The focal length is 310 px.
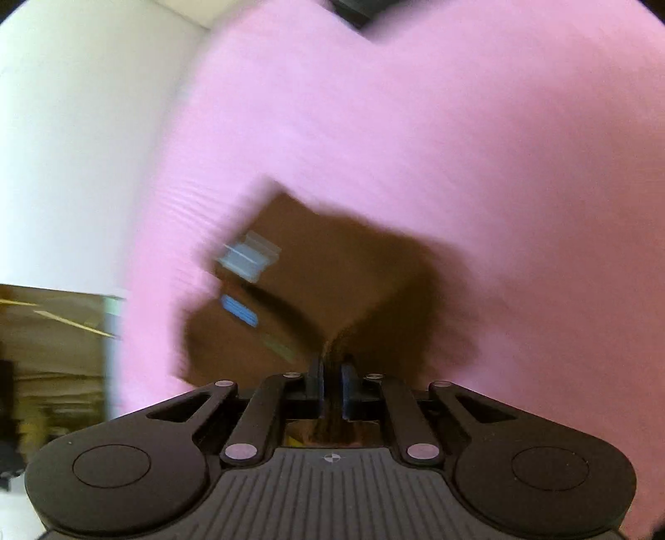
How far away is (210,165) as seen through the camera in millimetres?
627

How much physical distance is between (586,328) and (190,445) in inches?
10.11

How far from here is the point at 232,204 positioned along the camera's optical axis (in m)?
0.532

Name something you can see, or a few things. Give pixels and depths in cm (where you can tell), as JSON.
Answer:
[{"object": "bedcover", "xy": [498, 166], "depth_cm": 23.3}, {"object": "blue button", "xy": [239, 309]}]

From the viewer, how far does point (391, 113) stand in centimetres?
31.5

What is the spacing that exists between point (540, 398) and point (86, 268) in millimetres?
1365

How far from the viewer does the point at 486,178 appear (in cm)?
24.2

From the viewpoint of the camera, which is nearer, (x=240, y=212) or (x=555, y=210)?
(x=555, y=210)

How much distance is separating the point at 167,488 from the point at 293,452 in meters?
0.027

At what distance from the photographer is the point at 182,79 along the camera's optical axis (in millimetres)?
869

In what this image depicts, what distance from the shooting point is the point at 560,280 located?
0.194m

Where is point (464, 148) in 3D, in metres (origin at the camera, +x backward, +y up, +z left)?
(-0.256, 0.136, -0.132)

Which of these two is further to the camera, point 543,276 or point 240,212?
point 240,212

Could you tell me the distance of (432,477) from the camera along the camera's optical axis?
0.049m

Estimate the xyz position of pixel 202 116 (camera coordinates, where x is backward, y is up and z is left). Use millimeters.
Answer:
(-731, 493, 360)

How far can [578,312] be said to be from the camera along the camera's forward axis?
181mm

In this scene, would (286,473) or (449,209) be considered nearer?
(286,473)

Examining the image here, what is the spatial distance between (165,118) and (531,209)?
3.915ft
